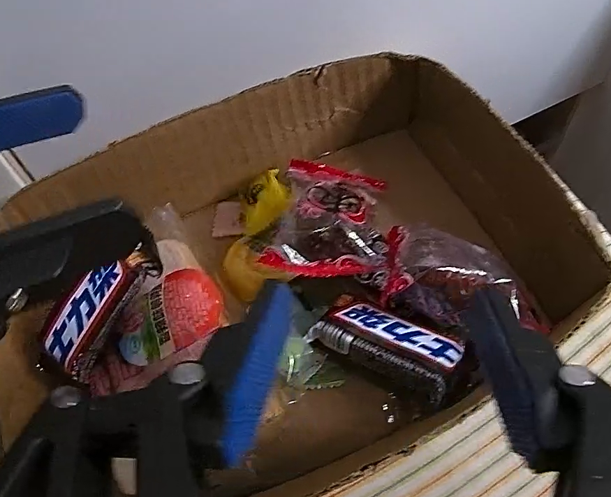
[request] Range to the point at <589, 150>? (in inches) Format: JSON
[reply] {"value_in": 20.8}
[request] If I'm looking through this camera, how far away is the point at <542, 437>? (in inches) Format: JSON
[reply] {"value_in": 2.5}
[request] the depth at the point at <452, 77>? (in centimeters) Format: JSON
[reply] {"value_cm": 20.0}
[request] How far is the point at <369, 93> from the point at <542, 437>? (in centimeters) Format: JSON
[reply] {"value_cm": 20.8}
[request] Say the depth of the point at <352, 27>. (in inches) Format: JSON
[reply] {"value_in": 9.6}
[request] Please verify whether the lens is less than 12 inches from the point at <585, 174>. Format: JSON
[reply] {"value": false}
